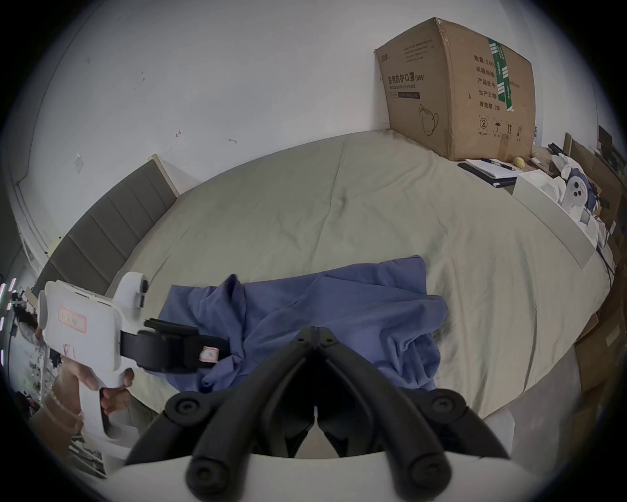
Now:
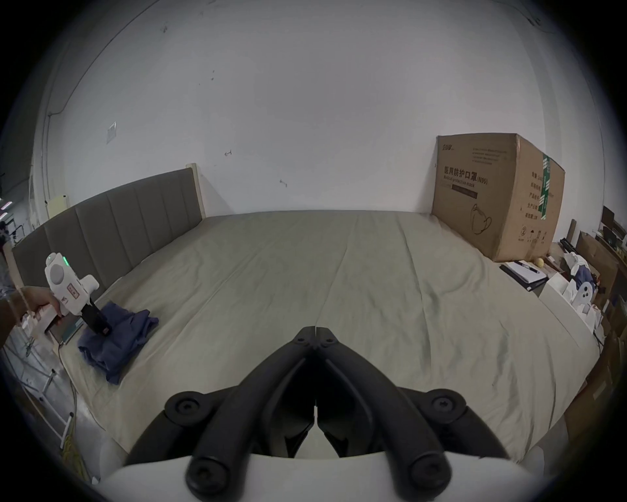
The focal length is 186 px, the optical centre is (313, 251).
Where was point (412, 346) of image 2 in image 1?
[300, 249]
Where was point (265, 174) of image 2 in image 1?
[215, 139]
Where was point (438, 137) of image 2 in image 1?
[375, 52]
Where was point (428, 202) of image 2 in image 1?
[384, 117]
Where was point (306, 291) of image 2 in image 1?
[231, 223]
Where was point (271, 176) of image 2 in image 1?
[220, 139]
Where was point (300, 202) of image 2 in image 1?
[253, 152]
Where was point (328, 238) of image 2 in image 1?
[266, 175]
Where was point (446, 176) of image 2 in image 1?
[391, 86]
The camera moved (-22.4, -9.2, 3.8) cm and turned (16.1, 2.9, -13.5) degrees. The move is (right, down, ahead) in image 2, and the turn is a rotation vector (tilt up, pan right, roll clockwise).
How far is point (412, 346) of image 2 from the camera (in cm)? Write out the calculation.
Same point in image 1: (300, 249)
Lens distortion: too large to triangulate
Depth by eye ≈ 27.3 cm
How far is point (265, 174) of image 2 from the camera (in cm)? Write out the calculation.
Same point in image 1: (215, 139)
Lens distortion: too large to triangulate
Depth by eye ≈ 101.7 cm
